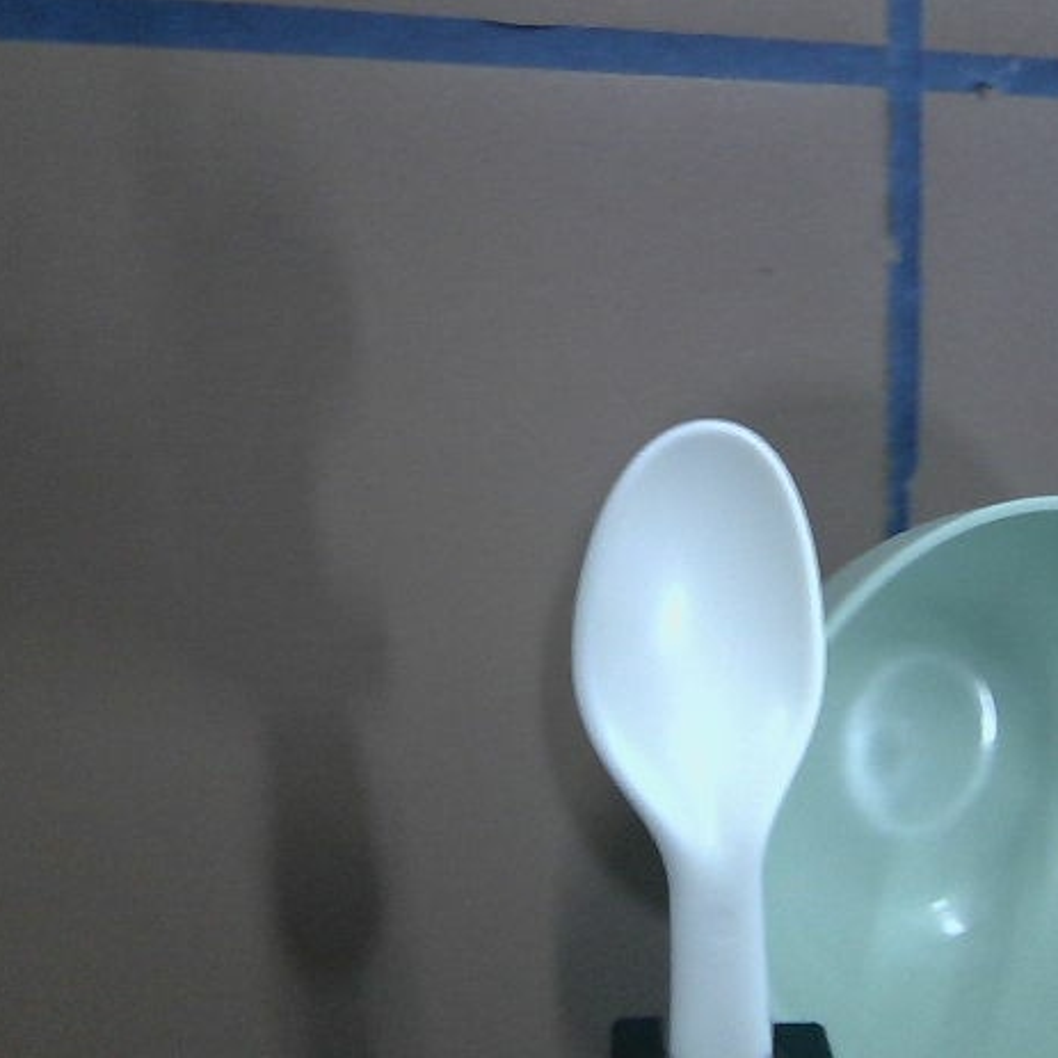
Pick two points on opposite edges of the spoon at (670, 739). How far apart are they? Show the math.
Actual size: about 3.3 cm
Edge pixels: (592, 739), (807, 739)
Size in the image = 807 - 592 = 215 px
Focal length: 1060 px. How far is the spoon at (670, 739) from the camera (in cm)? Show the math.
Depth = focal length * actual size / size in the image = 1060 * 3.3 / 215 = 16.3 cm
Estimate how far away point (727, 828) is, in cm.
14.8
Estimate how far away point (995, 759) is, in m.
0.269
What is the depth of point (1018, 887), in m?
0.269
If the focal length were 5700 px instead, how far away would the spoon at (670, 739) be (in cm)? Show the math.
Depth = focal length * actual size / size in the image = 5700 * 3.3 / 215 = 87.5 cm
